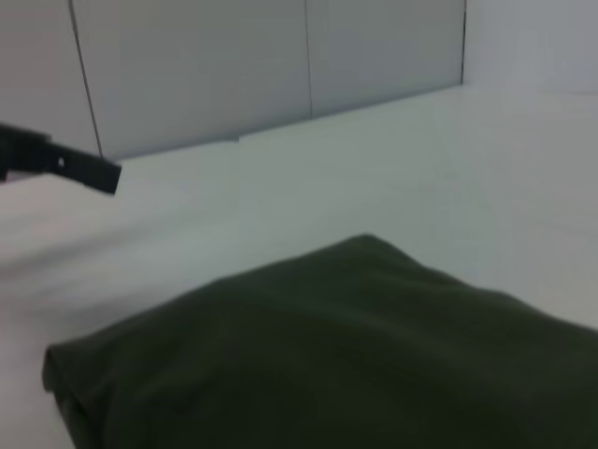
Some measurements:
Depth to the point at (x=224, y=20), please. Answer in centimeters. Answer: 89.8 cm.
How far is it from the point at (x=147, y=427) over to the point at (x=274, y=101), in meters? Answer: 0.804 m.
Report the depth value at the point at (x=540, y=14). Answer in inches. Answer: 42.7 in.
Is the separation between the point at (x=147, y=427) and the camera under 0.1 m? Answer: No.
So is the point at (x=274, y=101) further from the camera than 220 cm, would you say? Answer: No.
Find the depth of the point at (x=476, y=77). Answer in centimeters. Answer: 124.1 cm.
